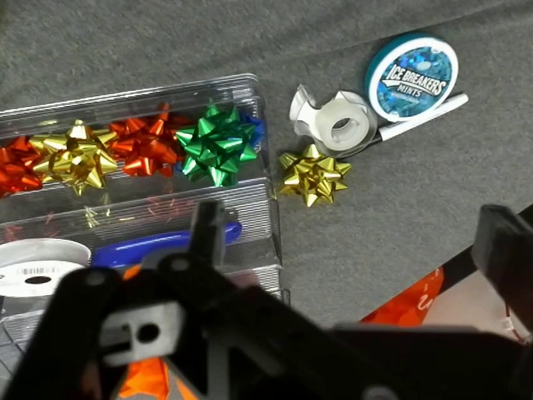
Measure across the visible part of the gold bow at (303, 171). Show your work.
Real size ≈ 6.6 cm
Opposite edges: (279, 160), (341, 190)
Size in the image = √((341 - 279)² + (190 - 160)²) = 69 px
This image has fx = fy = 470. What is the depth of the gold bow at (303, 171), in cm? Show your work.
Distance = focal length · real size / size in the image = 470 · 6.6 / 69 = 45.0 cm
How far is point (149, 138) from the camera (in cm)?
37.4
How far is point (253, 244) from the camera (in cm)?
50.4
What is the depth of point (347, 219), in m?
0.519
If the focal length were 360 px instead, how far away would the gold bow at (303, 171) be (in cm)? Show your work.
Distance = focal length · real size / size in the image = 360 · 6.6 / 69 = 34.4 cm
